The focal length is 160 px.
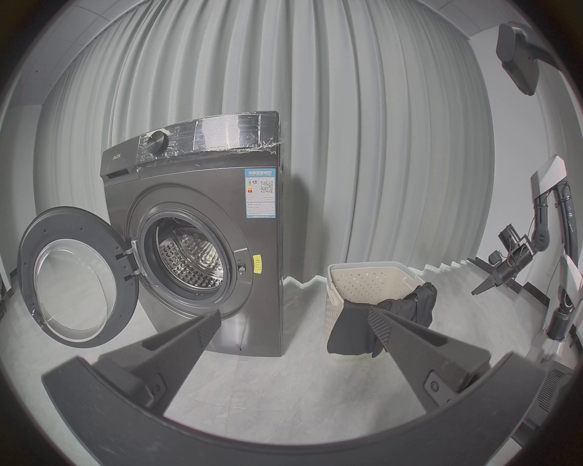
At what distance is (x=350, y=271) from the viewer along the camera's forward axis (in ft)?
2.227

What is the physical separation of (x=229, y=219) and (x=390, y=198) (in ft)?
3.360

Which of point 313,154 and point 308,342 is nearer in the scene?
point 308,342

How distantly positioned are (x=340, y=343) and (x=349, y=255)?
72.4 cm

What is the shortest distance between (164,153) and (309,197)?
2.356ft

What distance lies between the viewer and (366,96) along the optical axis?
0.699 meters

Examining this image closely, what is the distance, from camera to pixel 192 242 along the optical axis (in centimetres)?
68.8

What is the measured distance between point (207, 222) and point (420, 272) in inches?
63.33

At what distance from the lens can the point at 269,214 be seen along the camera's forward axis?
0.363 m

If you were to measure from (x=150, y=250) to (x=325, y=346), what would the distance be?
82.9 centimetres

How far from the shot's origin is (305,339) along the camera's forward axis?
0.669 meters

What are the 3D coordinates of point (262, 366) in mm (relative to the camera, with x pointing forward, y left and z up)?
(529, 118, -564)

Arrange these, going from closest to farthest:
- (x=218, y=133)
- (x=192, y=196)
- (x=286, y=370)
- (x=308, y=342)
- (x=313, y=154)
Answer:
(x=218, y=133), (x=192, y=196), (x=286, y=370), (x=308, y=342), (x=313, y=154)

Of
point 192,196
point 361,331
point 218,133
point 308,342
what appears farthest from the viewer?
point 308,342

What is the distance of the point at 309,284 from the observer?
1.090 metres

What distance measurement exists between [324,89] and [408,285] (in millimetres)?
1136

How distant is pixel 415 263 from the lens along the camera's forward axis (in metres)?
1.141

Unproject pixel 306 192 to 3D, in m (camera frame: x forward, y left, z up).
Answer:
(0.882, -0.087, 0.232)

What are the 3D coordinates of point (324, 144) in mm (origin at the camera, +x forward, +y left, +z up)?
(843, -197, 521)

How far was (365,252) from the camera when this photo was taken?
102.4cm

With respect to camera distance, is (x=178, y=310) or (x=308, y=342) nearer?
(x=178, y=310)

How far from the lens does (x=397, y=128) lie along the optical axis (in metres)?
0.763
